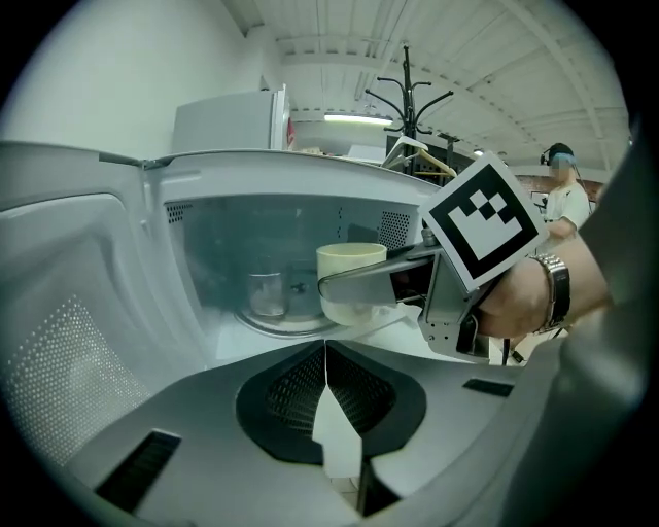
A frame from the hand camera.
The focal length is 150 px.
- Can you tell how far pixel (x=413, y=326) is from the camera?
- Approx. 27.4 cm.
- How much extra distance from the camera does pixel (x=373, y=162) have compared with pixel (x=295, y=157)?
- Approx. 277.2 cm.
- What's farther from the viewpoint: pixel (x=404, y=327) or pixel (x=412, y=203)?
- Pixel (x=404, y=327).
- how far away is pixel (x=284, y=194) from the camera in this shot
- Approx. 12.0 cm.
